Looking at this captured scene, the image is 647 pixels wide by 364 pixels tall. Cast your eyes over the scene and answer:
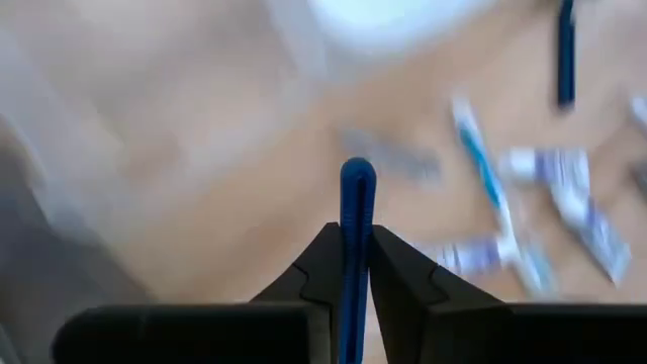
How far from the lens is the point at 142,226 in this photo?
201mm

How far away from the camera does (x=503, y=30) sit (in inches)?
10.93

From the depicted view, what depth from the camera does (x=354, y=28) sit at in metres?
0.24

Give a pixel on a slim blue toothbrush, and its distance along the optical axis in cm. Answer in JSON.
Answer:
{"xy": [356, 197], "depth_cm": 9.4}

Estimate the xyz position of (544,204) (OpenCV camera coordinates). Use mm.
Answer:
(183, 16, 272)

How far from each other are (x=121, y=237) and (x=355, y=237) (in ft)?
0.55

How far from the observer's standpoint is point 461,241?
0.823 feet

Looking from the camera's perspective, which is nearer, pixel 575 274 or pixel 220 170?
pixel 220 170

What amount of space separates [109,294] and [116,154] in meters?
0.09

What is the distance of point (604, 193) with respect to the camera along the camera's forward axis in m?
0.29

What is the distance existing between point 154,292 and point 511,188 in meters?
0.27

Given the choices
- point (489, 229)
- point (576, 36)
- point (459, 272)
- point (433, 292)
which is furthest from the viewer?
point (576, 36)

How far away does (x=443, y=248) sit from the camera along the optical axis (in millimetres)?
246

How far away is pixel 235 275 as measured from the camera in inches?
8.31

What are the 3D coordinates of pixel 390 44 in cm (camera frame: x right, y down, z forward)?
(5.0, -10.8, 25.1)

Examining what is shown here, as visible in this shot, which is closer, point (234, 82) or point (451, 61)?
point (234, 82)

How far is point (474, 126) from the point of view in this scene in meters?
0.26

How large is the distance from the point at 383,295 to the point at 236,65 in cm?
19.2
